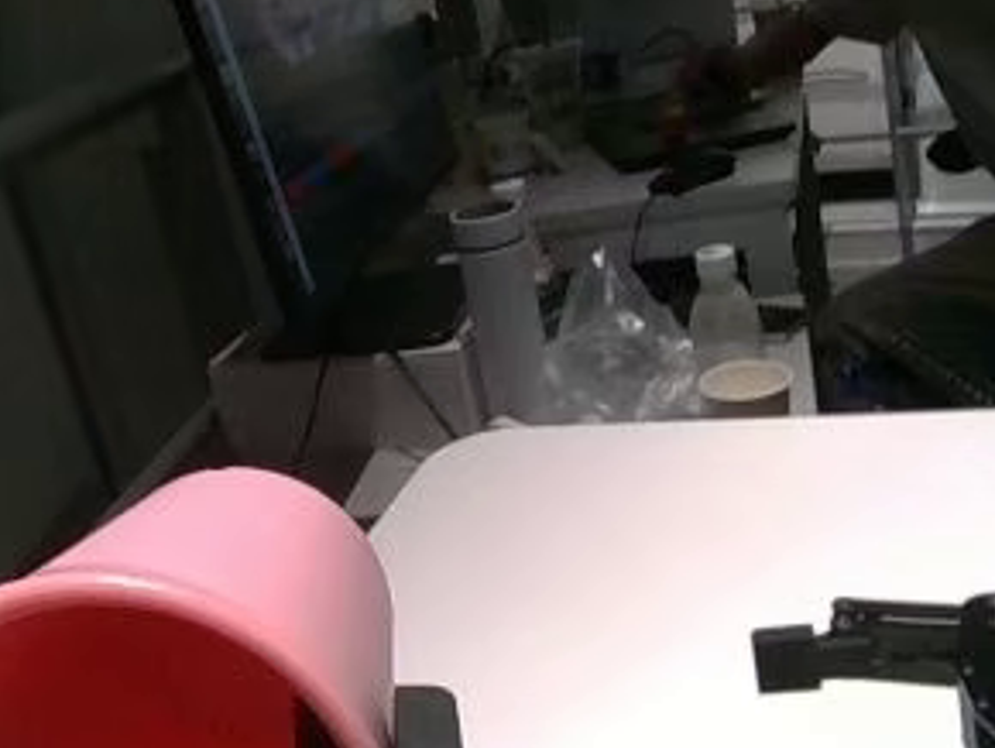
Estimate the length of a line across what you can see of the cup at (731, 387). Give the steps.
True size ≈ 7.3 cm
Edge pixels: (698, 387), (790, 387)
Size in pixels = 790 - 698 = 92 px
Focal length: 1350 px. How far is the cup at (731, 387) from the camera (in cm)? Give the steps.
Distance from the camera = focal length × true size / size in pixels = 1350 × 7.3 / 92 = 107.1 cm
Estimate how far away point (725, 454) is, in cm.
78.8
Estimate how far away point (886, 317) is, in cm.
148.5
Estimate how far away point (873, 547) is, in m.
0.653
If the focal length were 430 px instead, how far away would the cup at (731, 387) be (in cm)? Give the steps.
Distance from the camera = focal length × true size / size in pixels = 430 × 7.3 / 92 = 34.1 cm
